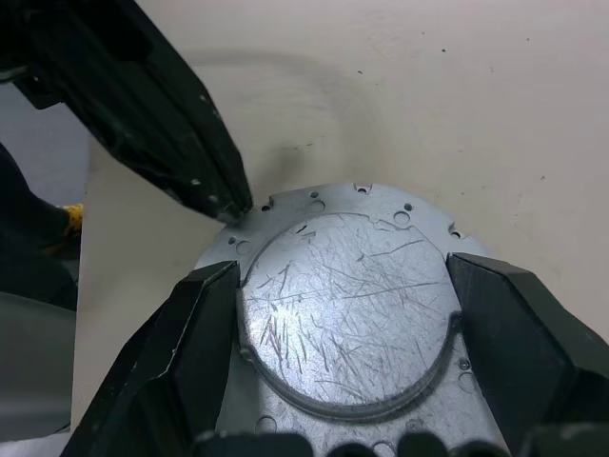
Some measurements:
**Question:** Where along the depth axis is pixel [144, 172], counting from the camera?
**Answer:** 10.4 cm.

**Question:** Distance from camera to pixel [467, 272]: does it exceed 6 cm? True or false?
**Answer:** True.

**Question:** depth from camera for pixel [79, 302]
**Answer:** 13.8 cm.

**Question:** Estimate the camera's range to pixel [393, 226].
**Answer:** 10.6 cm.

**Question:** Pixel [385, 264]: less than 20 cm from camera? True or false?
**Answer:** True.

